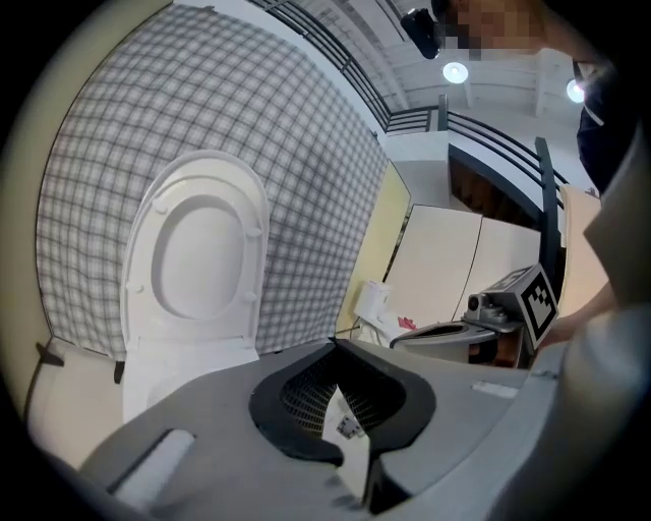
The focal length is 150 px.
Give the depth of the spot at (428, 141) relative to the camera. Answer in centimeters. Digits only.

165.5

Give the depth of the raised lid at (194, 255) relative to the camera. Answer in centimeters. Digits only.

33.8

Give the depth of the spot at (323, 312) relative to the camera. Answer in centimeters. Digits only.

114.7

Give the depth of the spot at (431, 321) relative to the camera. Answer in centimeters. Digits only.

147.6

Give the depth of the spot at (435, 195) relative to the camera. Answer in centimeters. Digits only.

230.4

